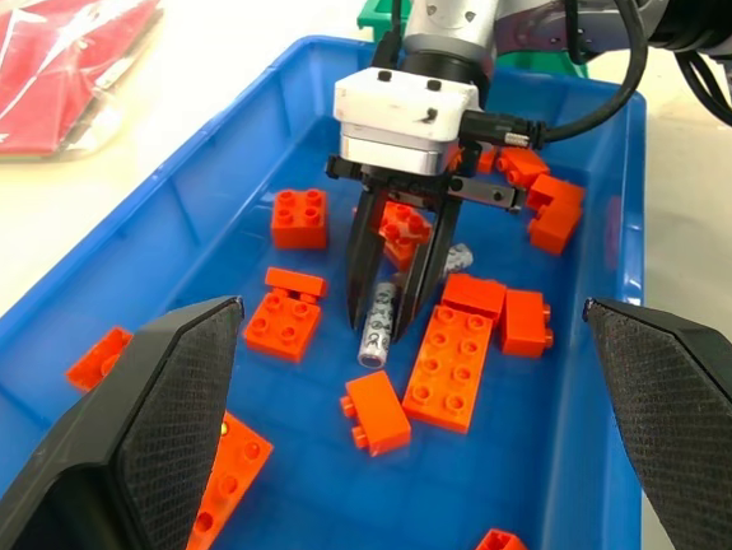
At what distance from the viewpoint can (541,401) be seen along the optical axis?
0.748 ft

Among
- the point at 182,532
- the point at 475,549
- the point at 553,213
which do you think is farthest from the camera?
the point at 553,213

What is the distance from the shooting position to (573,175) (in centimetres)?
33.4

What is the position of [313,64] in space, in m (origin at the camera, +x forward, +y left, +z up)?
(0.359, 0.037, 0.151)

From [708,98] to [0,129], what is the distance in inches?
18.51

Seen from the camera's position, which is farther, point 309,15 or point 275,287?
point 309,15

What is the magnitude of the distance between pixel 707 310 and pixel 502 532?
178 millimetres

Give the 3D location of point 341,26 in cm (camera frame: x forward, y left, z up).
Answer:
(50.9, 2.5, 25.4)

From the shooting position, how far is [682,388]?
7.0cm

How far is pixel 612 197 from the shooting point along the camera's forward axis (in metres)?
0.258

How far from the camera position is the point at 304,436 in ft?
0.721

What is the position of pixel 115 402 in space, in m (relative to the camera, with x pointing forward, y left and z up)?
(0.062, 0.031, -0.016)

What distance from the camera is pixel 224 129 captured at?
0.283 metres

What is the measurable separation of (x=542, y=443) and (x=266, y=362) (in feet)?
0.431

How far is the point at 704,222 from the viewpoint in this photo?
0.318m

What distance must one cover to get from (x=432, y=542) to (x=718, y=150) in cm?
36.1

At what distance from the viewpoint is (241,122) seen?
0.975 ft

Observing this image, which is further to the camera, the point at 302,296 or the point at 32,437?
the point at 302,296

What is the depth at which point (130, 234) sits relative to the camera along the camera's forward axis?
23.3 cm

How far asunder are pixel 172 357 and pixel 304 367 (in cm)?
17.5

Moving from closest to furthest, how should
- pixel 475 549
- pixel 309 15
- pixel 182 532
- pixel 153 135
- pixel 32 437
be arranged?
pixel 182 532, pixel 475 549, pixel 32 437, pixel 153 135, pixel 309 15

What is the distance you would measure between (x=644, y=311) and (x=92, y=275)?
213mm

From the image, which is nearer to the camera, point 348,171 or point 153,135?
point 348,171
